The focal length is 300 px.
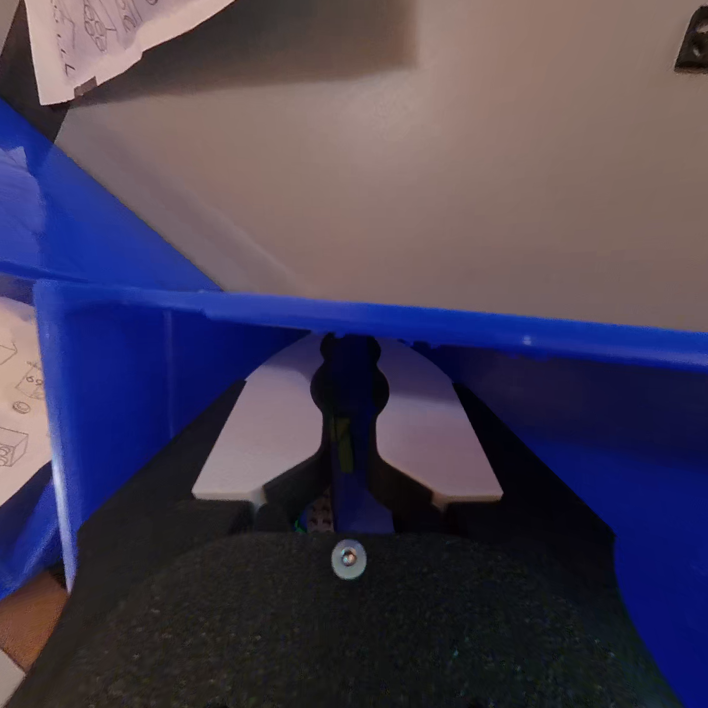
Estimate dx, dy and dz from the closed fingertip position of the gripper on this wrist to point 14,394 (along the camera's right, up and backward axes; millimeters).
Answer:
(-163, -29, 0)

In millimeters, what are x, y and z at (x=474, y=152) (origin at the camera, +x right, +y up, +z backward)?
(51, 86, -126)

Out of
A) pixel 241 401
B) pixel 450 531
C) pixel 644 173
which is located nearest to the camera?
pixel 450 531

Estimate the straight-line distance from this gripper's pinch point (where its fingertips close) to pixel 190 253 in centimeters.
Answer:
10.0

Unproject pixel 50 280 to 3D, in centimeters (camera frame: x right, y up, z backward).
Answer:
(-7.4, 1.8, -7.3)

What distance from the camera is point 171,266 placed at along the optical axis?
0.14 m

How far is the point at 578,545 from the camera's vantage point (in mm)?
55

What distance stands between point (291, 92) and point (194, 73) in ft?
0.16

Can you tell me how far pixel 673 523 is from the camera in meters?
0.14

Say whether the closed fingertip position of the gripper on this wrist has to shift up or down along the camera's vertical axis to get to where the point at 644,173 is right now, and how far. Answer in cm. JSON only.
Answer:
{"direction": "up", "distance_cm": 6.1}

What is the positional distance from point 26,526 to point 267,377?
0.571ft

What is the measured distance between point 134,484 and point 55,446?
2.1 cm

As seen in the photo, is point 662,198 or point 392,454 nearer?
point 392,454

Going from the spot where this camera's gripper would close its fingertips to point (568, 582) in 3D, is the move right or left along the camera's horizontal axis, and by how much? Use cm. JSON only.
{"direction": "right", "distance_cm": 3.7}

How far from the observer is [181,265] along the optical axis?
0.486 feet

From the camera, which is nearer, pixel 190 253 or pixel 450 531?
pixel 450 531

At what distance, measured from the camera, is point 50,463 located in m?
0.15

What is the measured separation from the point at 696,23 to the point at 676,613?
0.25 meters

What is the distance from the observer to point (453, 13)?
11.8cm

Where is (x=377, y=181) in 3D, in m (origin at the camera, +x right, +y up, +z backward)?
(0.011, 0.079, -0.136)

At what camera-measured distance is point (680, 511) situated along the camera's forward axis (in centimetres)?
13.5

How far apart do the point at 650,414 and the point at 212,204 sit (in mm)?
230

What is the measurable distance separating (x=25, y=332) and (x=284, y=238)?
0.12m

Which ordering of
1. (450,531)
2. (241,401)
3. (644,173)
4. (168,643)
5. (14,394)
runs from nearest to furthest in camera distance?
1. (168,643)
2. (450,531)
3. (241,401)
4. (644,173)
5. (14,394)

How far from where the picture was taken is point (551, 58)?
0.12 metres

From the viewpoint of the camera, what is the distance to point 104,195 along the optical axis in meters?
0.15

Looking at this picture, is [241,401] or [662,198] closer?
[241,401]
